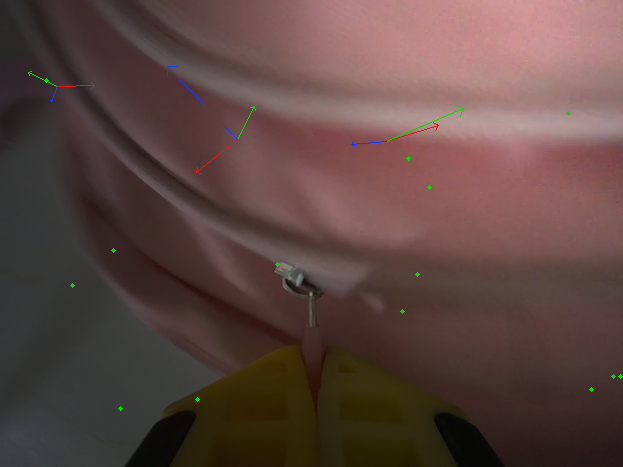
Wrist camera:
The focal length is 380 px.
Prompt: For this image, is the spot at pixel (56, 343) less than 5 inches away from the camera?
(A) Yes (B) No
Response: (B) No

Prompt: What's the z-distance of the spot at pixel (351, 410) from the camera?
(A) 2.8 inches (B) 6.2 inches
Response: (A) 2.8 inches

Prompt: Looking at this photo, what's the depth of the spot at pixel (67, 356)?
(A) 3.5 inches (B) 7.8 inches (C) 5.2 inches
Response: (B) 7.8 inches

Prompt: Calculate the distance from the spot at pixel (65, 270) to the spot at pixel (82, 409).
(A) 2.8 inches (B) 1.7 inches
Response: (A) 2.8 inches

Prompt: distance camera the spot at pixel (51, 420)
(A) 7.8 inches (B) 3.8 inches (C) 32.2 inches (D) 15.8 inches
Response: (A) 7.8 inches

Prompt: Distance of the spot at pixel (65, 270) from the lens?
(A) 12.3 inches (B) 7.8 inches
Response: (B) 7.8 inches

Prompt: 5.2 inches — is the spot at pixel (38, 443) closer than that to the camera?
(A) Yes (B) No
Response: (B) No

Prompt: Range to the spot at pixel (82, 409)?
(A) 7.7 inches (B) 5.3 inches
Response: (A) 7.7 inches

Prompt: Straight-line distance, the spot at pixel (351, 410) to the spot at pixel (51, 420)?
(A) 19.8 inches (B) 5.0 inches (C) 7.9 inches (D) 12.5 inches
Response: (C) 7.9 inches

